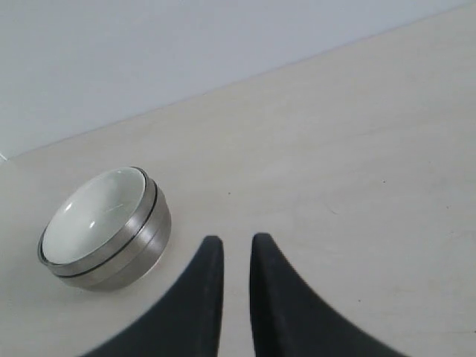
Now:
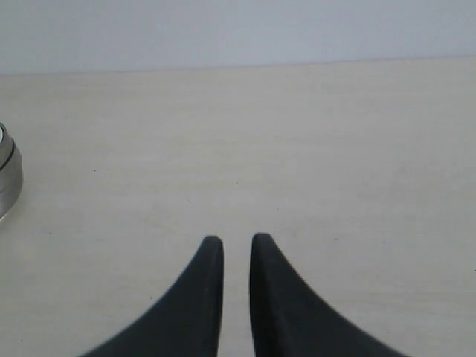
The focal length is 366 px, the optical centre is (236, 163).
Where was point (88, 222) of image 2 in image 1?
[236, 251]
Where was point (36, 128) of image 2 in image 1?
[172, 161]
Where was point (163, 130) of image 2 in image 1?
[286, 137]
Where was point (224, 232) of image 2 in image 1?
[385, 247]
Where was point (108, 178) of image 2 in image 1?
[245, 201]
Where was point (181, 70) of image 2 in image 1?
[291, 66]
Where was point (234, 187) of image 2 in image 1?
[383, 188]
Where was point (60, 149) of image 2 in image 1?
[195, 178]
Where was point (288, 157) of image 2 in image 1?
[445, 138]
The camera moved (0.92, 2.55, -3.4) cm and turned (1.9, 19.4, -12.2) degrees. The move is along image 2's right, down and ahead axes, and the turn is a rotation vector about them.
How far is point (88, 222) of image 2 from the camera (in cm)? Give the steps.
Same point in image 1: (236, 251)
Lens distortion: small
With the camera's turn undone = (236, 251) rotated by (-1.9, -19.4, 12.2) degrees = (85, 254)
Parallax in y = 254 - 222 = 32 px
Pixels from centre = 254 - 163 = 91 px
Depth = (focal length × move down - pixels from centre × move ahead) / parallax = (366 × 2.55 - 91 × (-3.4)) / 32 = (933.3 - (-309.4)) / 32 = 1242.7 / 32 = 38.8 cm
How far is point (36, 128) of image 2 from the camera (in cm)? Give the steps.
Same point in image 1: (172, 161)
Lens distortion: small
With the camera's turn undone = (172, 161) rotated by (-1.9, -19.4, 12.2) degrees = (32, 144)
Parallax in y = 144 - 128 = 16 px
Pixels from centre = 144 - 163 = -19 px
Depth = (focal length × move down - pixels from centre × move ahead) / parallax = (366 × 2.55 - (-19) × (-3.4)) / 16 = (933.3 - 64.6) / 16 = 868.7 / 16 = 54.3 cm
